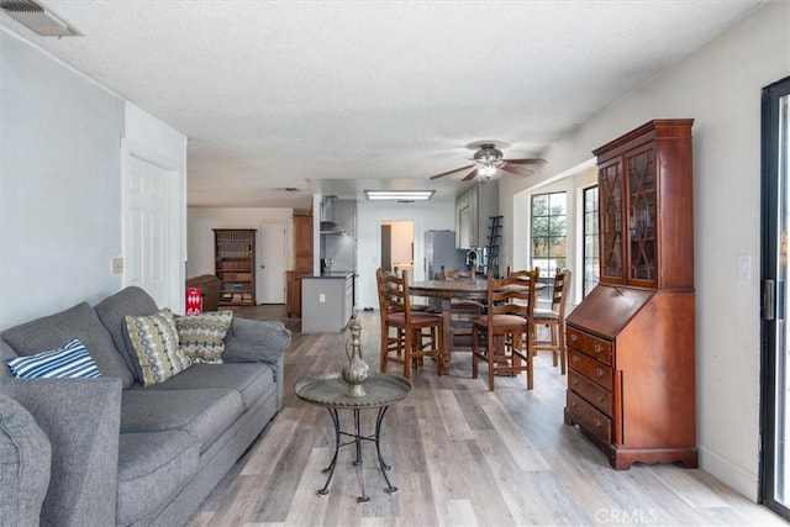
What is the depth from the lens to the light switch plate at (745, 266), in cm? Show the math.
Opposite edges: (748, 254), (747, 280)
Physical size across the line of sight: about 12.2 cm
Size in the image = sqrt((748 - 747)^2 + (280 - 254)^2) = 26 px
Focal length: about 450 px
Distance = focal length * physical size / size in the image = 450 * 12.2 / 26 = 211.2 cm
